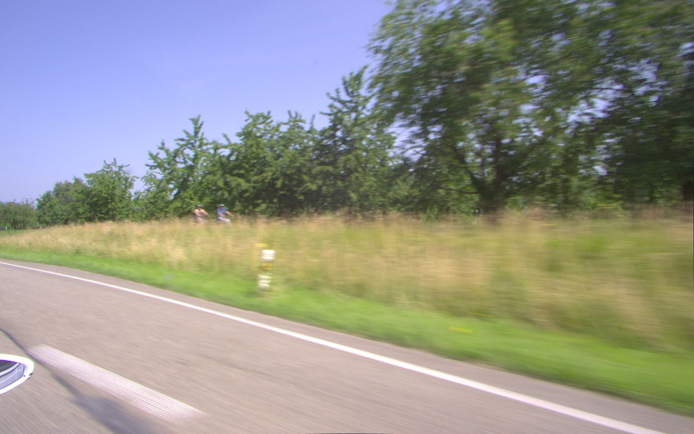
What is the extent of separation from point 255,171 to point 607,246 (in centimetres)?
2124

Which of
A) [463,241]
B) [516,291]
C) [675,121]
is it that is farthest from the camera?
[675,121]

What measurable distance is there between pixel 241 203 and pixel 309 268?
1621cm

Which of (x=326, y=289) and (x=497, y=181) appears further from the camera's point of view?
(x=497, y=181)

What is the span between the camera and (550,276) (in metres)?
6.22

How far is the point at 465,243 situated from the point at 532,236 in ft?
4.30

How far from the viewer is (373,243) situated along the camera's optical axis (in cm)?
933

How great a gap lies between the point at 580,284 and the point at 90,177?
48.3 m

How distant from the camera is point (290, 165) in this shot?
23.4 m

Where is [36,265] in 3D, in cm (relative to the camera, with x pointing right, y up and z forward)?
(-1212, -155, 1382)

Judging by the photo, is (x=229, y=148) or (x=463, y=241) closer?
(x=463, y=241)

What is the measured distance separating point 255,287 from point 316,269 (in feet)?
4.97

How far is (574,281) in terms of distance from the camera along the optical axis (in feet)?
18.8

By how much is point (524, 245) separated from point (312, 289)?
4515mm

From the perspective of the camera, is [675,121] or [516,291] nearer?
[516,291]

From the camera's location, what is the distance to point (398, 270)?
22.9ft

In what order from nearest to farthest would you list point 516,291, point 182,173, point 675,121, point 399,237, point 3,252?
point 516,291, point 399,237, point 675,121, point 3,252, point 182,173

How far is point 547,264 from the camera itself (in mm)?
6567

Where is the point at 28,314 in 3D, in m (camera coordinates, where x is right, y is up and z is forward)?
(-5.55, -1.51, 6.17)

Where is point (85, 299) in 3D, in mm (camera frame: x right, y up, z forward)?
(-5377, -1502, 7295)

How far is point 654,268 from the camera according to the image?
5.51 meters

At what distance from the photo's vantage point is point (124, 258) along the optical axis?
15.1 m

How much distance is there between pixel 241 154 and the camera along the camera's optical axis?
23354 millimetres
